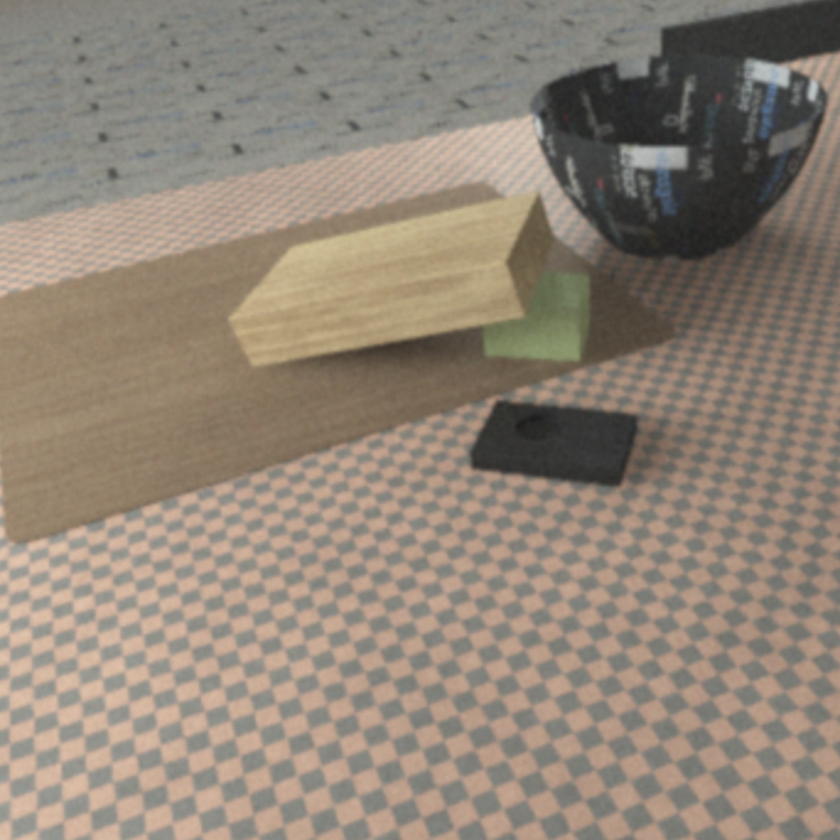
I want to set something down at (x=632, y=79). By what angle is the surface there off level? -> 80 deg
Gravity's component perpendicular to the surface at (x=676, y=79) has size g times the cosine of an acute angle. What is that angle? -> 78 deg
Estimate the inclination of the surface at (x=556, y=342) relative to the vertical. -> 0 deg
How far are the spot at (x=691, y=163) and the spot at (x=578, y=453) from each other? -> 25.5 centimetres
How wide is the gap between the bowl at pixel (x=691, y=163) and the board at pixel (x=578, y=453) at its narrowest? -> 20.2 centimetres
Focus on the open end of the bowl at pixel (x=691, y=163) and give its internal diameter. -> 23.5 centimetres
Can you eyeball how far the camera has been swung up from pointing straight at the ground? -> 56 deg
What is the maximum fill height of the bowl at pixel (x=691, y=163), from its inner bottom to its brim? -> 11.6 centimetres
